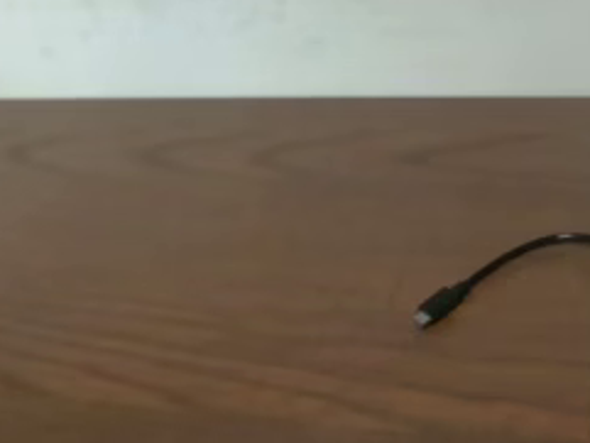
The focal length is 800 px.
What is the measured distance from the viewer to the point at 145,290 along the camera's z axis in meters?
0.445

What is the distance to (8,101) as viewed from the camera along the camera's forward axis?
0.736 m

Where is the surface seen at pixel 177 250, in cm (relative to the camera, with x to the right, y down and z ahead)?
(-6.7, 1.8, 47.6)

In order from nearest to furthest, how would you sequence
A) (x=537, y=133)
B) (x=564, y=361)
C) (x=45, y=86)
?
(x=564, y=361) < (x=537, y=133) < (x=45, y=86)

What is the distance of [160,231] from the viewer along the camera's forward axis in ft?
1.636

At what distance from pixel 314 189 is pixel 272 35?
0.169 meters

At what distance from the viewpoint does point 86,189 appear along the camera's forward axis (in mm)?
560

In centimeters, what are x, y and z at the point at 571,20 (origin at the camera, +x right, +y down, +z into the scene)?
(19.7, -14.3, 54.9)

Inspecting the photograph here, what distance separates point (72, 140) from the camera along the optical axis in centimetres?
64.1

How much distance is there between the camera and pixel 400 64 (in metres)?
0.605

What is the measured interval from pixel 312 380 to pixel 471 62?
0.322 metres

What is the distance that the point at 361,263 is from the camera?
0.434 metres

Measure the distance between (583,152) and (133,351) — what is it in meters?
0.306

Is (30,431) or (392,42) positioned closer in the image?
(30,431)

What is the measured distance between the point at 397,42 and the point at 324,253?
0.723 ft

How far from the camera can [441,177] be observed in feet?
1.656

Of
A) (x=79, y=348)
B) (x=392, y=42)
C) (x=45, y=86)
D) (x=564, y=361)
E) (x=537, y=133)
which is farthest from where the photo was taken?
(x=45, y=86)

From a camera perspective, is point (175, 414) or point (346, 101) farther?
point (346, 101)

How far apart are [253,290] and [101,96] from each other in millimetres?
341

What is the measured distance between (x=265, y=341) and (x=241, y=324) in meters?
0.021

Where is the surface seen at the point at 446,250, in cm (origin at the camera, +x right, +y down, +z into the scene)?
(8.5, 1.6, 43.3)

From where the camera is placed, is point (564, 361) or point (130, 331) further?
point (130, 331)

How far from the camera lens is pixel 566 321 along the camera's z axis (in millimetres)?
367
